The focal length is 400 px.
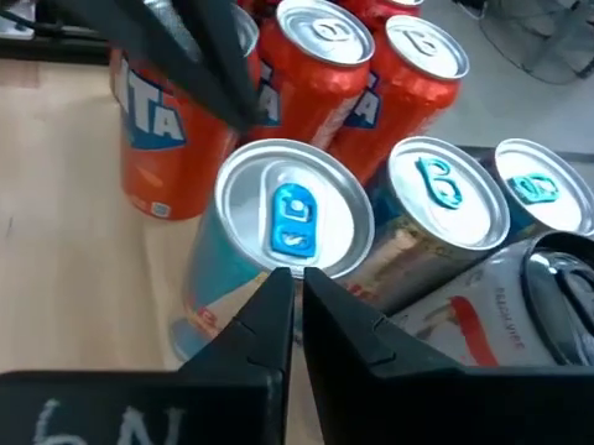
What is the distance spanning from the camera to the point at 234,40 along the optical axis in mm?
105

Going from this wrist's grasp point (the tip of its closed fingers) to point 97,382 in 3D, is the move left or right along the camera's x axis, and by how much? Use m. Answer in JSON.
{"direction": "left", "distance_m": 0.019}

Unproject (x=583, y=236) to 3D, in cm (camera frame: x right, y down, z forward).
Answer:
(8.8, 0.4, 13.1)

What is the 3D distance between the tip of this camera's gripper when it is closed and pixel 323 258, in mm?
13

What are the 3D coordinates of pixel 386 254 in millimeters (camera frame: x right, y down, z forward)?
(34, 12, 157)

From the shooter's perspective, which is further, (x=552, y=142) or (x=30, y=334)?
(x=552, y=142)

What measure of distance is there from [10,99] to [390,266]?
32.9 centimetres

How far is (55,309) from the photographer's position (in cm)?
24.3

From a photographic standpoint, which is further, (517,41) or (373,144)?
(517,41)

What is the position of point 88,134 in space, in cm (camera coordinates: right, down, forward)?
(-17.2, -7.3, 31.7)

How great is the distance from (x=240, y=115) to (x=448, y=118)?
7.275ft

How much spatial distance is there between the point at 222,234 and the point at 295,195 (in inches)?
1.06

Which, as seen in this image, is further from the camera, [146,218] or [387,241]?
[146,218]

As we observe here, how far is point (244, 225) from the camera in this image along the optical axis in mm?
116

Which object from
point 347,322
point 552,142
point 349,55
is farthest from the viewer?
point 552,142

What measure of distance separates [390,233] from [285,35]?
0.365 feet

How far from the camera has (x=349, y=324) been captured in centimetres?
7.3

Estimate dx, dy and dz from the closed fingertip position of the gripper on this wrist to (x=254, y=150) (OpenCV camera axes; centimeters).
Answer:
(-1.5, -4.1, 1.9)

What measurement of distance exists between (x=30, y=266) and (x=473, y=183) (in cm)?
26.3

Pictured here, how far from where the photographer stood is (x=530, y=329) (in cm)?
10.7

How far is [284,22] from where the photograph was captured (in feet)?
0.643

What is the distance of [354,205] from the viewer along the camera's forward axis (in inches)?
5.24

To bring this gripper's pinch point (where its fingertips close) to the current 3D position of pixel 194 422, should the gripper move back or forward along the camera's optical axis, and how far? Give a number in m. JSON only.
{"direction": "back", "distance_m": 0.074}

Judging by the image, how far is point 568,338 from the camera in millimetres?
109

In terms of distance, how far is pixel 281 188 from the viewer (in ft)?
0.414

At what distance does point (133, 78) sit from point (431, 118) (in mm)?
168

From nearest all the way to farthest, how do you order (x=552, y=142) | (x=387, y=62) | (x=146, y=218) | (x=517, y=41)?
(x=387, y=62) → (x=146, y=218) → (x=552, y=142) → (x=517, y=41)
